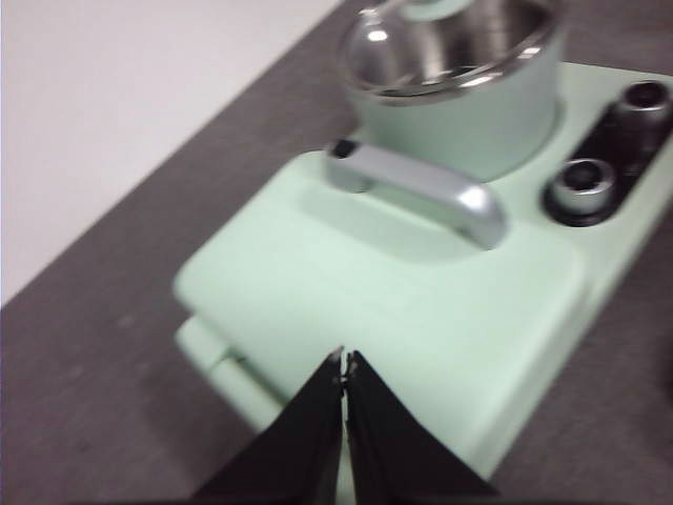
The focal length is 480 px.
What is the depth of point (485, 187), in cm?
27.3
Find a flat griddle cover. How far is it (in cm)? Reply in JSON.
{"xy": [400, 296], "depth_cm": 29.0}
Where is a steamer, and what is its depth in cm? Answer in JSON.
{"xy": [463, 100], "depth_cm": 30.3}
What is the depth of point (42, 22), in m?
0.52
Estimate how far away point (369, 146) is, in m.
0.33
